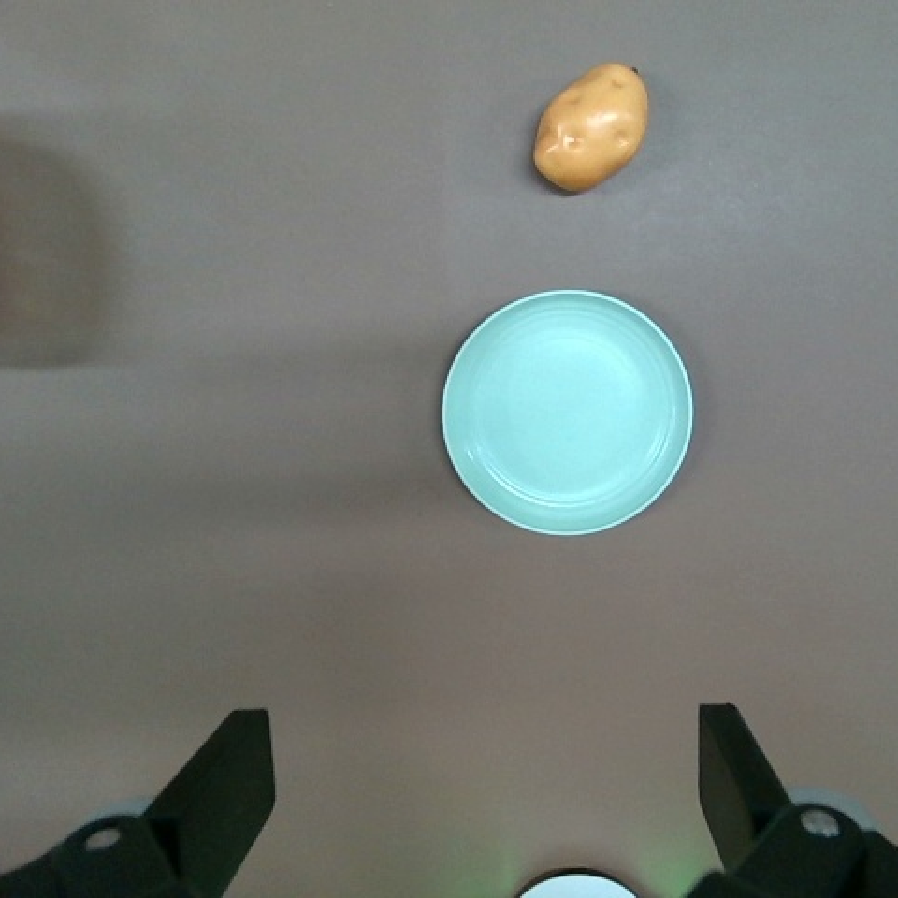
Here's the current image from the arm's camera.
### What's the actual width across the round mint-green plate?
19.9cm

### For this image, determine the depth of the round mint-green plate.
58.3cm

